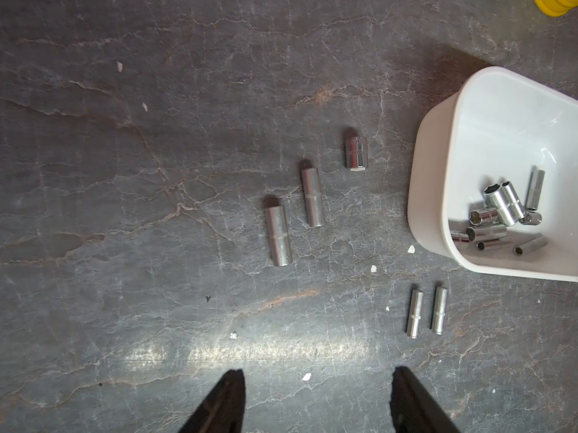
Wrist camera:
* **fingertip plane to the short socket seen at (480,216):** 21 cm
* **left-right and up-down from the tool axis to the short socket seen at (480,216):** right: 18 cm, then down: 3 cm
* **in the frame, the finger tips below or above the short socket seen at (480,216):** below
